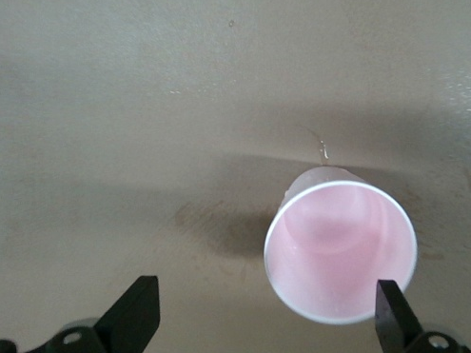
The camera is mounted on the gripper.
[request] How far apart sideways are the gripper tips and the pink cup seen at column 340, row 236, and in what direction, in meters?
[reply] right 0.045 meters
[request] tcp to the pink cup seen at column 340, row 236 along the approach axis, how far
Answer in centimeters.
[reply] 10.2 centimeters
